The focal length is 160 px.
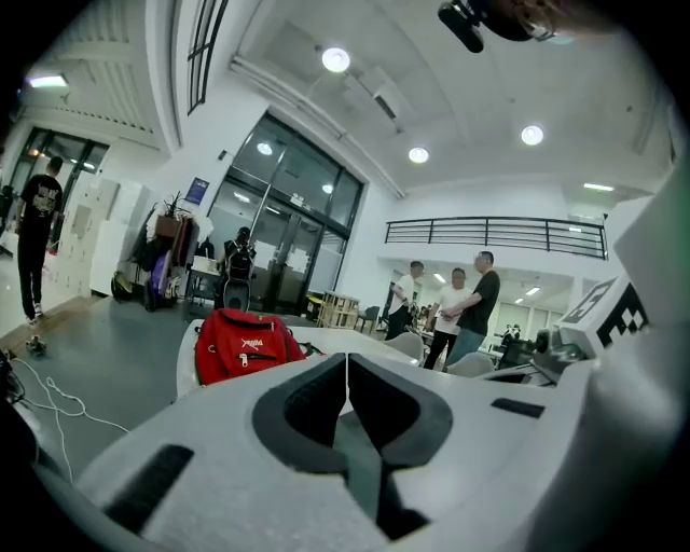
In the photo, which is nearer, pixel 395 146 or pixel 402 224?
pixel 395 146

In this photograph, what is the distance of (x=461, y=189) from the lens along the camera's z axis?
12.567ft

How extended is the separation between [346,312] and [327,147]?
163.34 inches

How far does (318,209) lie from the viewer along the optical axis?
4081 mm

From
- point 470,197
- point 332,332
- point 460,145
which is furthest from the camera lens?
point 470,197

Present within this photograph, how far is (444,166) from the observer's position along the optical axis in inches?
145.35

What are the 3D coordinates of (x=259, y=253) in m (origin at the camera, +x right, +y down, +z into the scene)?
(-1.797, -0.435, 3.204)

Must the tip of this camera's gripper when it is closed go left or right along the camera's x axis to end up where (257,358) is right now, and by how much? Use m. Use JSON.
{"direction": "left", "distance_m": 0.266}

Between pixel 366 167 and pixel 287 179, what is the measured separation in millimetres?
2477

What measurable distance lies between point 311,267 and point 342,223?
5.430 ft

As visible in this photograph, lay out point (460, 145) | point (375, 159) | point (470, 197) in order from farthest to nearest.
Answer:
point (375, 159)
point (470, 197)
point (460, 145)

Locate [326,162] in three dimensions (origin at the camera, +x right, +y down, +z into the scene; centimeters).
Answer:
(-50.6, -314.4, 401.2)

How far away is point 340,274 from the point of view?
4.613 metres

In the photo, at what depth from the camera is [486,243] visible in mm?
3133

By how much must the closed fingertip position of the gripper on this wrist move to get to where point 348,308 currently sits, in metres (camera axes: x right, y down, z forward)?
(0.079, 0.614, 2.985)

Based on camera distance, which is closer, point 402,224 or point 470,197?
point 470,197

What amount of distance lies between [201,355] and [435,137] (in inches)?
204.13

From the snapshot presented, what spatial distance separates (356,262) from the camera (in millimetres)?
4638

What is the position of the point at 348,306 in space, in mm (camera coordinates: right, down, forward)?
(87, 624, 3090)

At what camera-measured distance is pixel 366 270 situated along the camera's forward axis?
492.4cm

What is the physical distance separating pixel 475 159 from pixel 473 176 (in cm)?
61.7

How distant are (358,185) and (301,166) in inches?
80.31

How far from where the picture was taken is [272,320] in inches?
23.46

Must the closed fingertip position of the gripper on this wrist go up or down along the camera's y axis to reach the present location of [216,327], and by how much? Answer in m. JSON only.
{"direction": "down", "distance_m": 0.125}

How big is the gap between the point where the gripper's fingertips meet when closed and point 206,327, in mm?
626

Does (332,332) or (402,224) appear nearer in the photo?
(332,332)

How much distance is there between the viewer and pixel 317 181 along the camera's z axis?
394.0 cm
